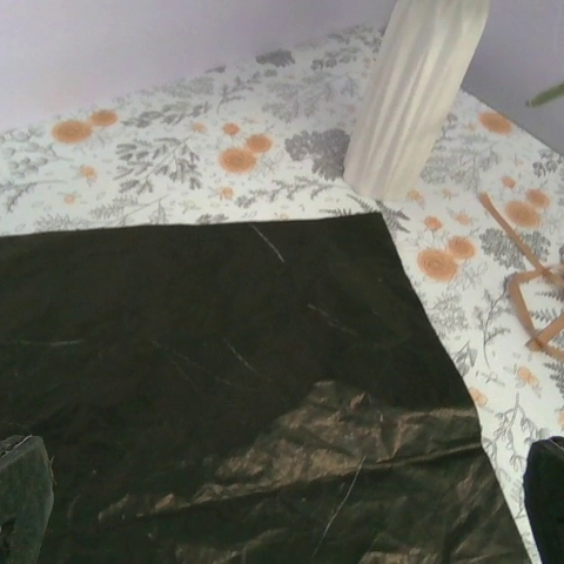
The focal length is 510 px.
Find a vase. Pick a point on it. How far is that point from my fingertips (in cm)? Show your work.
Where the fingertips would meet: at (289, 464), depth ≈ 9.5 cm
Vase: at (434, 29), depth ≈ 40.5 cm
Forward = object depth - fingertip depth = 40.5 - 9.5 = 31.0 cm
Right of the fingertips ≈ 12.2 cm
Down from the fingertips ≈ -23.5 cm
Total distance = √(forward² + right² + down²) = √(31.0² + 12.2² + (-23.5)²) = 40.8 cm
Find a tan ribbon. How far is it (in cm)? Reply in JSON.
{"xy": [558, 273], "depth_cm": 52.2}
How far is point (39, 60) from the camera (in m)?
0.505
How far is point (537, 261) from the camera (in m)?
0.529
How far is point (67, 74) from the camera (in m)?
0.535
